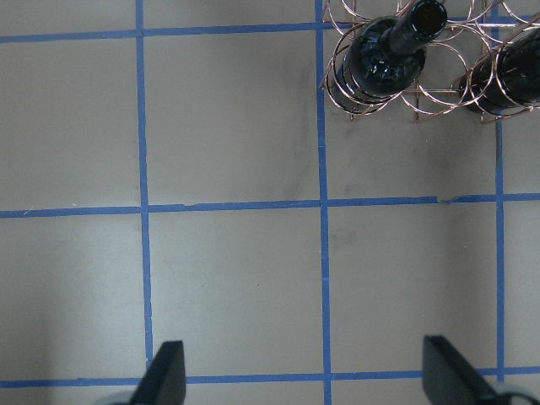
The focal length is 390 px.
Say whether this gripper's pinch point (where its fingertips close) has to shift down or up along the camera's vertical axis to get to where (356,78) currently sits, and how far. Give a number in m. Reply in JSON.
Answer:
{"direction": "up", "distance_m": 0.178}

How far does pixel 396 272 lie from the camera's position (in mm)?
537

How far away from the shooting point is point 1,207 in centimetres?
54.1

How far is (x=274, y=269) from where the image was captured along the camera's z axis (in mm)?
539

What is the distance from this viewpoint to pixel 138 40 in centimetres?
53.2

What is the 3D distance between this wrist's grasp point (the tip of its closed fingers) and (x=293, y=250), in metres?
0.38

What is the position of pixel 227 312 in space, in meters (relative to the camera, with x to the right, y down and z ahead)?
(-0.061, 0.152, 0.541)

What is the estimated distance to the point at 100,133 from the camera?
0.54 meters

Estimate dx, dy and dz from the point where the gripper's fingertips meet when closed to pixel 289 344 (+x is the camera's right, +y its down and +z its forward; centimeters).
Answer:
(1.3, 13.8, 38.1)

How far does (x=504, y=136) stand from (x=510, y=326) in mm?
261

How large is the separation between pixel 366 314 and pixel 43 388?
1.523 feet

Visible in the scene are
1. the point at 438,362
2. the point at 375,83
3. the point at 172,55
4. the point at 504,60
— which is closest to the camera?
the point at 438,362

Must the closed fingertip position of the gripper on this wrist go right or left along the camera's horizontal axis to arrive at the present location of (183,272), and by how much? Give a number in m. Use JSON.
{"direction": "left", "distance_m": 0.133}

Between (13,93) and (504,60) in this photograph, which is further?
(13,93)

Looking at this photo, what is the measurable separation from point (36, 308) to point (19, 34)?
37.9 cm

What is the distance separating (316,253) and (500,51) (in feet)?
1.05

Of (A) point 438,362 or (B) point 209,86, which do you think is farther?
(B) point 209,86

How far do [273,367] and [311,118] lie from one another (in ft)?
1.14

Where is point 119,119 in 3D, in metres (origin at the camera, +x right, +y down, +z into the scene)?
(-0.208, -0.114, 0.535)

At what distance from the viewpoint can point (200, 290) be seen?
0.54 metres

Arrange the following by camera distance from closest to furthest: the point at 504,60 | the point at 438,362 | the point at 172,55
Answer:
the point at 438,362, the point at 504,60, the point at 172,55

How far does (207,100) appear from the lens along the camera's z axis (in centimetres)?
53.3

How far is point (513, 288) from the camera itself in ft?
1.76

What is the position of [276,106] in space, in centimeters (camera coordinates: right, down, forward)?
(0.6, -13.0, 53.3)

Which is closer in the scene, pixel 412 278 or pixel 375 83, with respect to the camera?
pixel 375 83

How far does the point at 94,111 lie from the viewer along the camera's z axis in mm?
535

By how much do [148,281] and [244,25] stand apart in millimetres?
373
